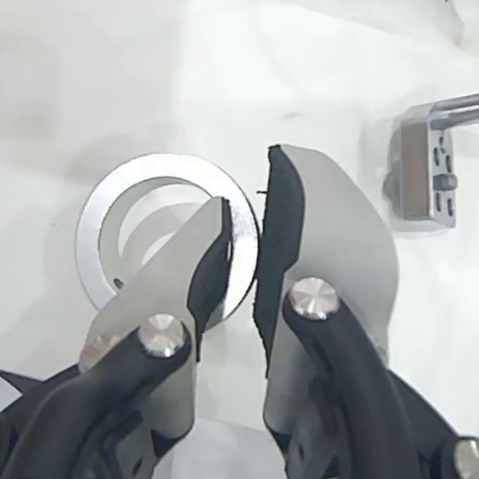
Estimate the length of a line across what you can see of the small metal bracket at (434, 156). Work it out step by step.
Real size ≈ 4.6 cm
Edges: (398, 219), (471, 95)
Size in the image = √((471 - 398)² + (219 - 95)²) = 144 px
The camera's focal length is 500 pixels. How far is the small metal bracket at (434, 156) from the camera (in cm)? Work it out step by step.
Distance from the camera = focal length × real size / size in the image = 500 × 4.6 / 144 = 16.0 cm
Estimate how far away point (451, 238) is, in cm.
17.5
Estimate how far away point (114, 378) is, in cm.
7.7
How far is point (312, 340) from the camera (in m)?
0.079
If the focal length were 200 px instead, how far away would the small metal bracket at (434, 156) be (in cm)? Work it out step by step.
Distance from the camera = focal length × real size / size in the image = 200 × 4.6 / 144 = 6.4 cm
